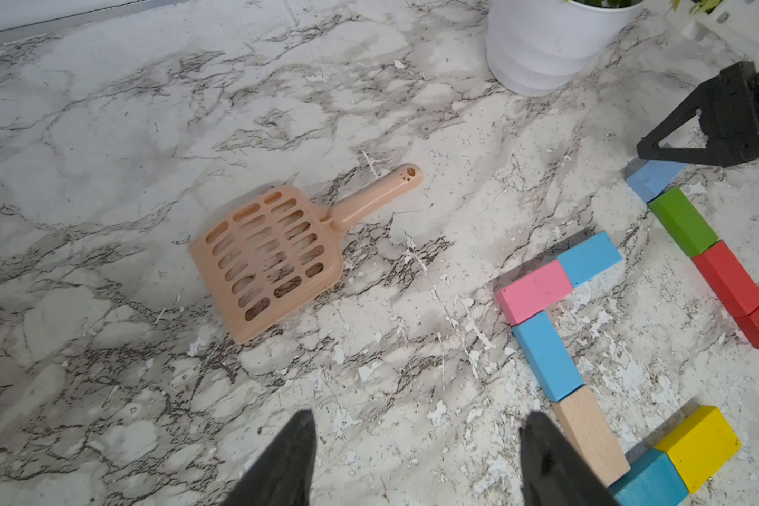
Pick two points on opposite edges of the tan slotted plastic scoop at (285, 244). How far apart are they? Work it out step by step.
Actual span ~ 18.8 cm
Edges: (210, 292), (413, 164)
Span in pixels = sqrt((413 - 210)**2 + (292 - 164)**2) = 240 px
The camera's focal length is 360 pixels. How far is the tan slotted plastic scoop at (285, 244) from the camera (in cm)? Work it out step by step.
Depth = focal length * actual span / span in pixels = 360 * 18.8 / 240 = 28.2 cm
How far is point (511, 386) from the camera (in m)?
0.281
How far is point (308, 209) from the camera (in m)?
0.283
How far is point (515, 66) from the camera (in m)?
0.344
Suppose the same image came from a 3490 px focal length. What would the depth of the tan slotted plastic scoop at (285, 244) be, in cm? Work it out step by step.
Depth = focal length * actual span / span in pixels = 3490 * 18.8 / 240 = 273.4 cm
